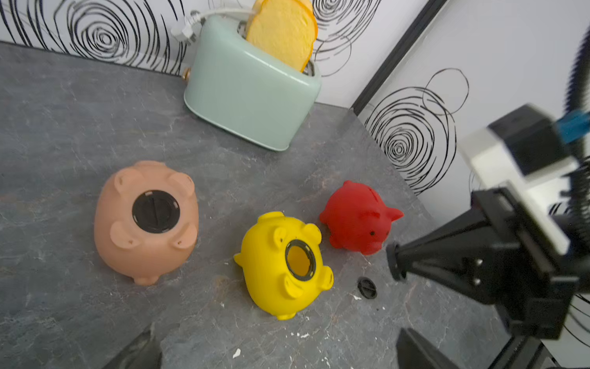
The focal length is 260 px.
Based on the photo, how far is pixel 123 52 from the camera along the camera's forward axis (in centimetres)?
51.9

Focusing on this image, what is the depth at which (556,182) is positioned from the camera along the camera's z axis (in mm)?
189

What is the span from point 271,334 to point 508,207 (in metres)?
0.28

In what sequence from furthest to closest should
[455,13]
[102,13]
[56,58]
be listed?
[455,13] → [102,13] → [56,58]

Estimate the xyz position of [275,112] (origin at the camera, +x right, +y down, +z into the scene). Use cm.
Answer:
(-3.7, -12.3, 48.3)

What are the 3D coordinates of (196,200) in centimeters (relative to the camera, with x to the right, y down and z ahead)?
(-11.4, 1.8, 29.3)

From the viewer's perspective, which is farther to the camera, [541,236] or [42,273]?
[42,273]

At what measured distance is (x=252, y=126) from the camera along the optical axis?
500 millimetres

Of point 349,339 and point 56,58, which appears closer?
point 349,339

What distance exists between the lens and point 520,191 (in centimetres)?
18.4

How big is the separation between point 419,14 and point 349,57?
22.1cm

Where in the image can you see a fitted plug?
(155, 211)

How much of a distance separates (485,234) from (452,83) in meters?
0.68

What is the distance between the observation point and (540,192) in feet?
0.62

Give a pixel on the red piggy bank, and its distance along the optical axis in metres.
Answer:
[357,219], 0.433 metres

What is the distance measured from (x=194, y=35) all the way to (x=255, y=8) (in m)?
0.11

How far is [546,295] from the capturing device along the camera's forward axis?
0.18 metres

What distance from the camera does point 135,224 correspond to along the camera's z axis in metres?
0.24

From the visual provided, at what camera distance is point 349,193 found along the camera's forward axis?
0.46 metres
